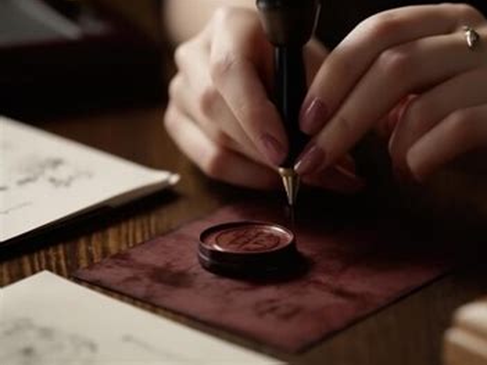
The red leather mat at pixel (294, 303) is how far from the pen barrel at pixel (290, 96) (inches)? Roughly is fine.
4 in.
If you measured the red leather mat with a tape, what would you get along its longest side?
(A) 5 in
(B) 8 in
(A) 5 in
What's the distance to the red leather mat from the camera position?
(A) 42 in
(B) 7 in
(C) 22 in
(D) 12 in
(C) 22 in
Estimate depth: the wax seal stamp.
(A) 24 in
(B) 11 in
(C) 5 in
(A) 24 in
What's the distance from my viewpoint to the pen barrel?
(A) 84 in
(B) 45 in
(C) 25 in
(C) 25 in
